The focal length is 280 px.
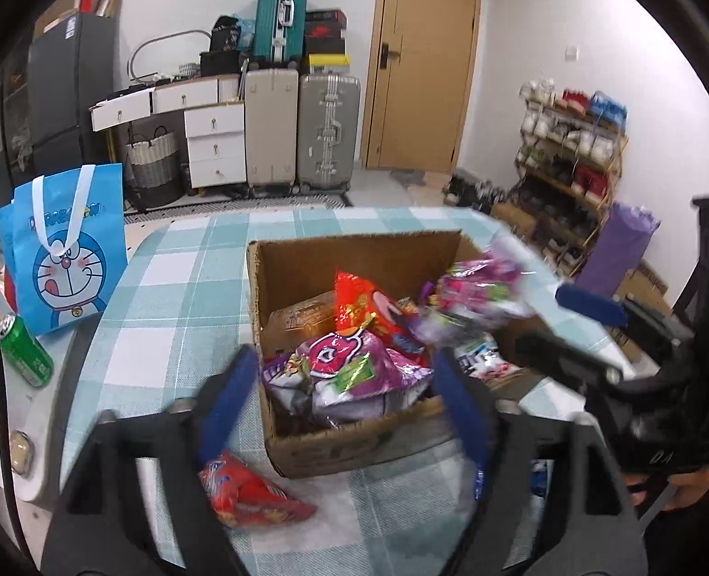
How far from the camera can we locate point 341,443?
0.113 m

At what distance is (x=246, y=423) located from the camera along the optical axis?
0.197 metres

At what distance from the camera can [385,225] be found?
471 mm

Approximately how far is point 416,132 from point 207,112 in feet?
5.388

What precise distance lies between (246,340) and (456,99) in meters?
2.554

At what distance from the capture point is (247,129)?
1303 mm

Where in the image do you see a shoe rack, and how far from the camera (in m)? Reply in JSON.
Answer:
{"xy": [570, 142], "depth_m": 1.002}

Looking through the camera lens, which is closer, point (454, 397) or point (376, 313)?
point (454, 397)

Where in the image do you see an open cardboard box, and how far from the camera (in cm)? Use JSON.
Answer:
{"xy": [354, 454], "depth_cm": 13.5}

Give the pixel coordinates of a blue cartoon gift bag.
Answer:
(64, 262)

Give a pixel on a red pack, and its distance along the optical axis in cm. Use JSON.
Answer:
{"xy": [252, 496], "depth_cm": 9.9}

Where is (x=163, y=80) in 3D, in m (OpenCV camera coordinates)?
(-1.092, -1.178, 1.003)

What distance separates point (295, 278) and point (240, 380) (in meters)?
0.150

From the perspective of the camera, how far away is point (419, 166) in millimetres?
2270

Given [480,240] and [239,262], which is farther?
[480,240]

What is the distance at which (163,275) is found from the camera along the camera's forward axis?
316mm

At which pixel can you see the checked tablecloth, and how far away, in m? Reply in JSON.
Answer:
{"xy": [170, 285], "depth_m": 0.305}

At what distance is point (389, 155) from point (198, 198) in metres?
1.515

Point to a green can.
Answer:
(25, 353)

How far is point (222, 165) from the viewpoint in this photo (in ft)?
4.588

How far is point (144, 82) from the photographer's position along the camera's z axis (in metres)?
0.972

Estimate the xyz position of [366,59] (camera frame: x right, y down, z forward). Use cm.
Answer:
(10.4, -165.7, 155.6)

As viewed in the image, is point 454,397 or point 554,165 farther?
point 554,165
